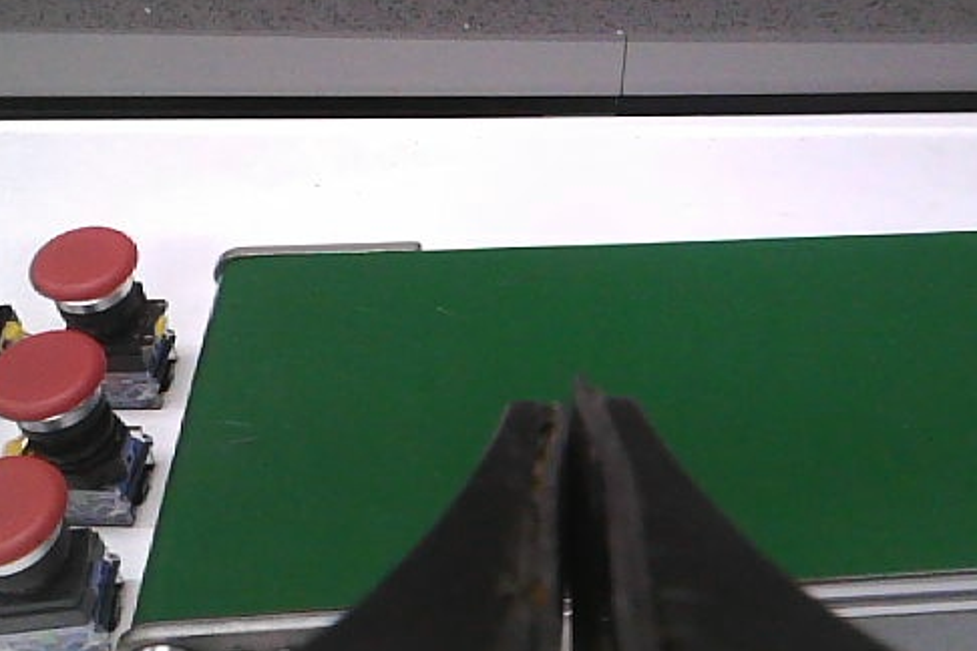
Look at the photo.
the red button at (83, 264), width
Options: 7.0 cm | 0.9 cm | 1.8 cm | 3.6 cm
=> 3.6 cm
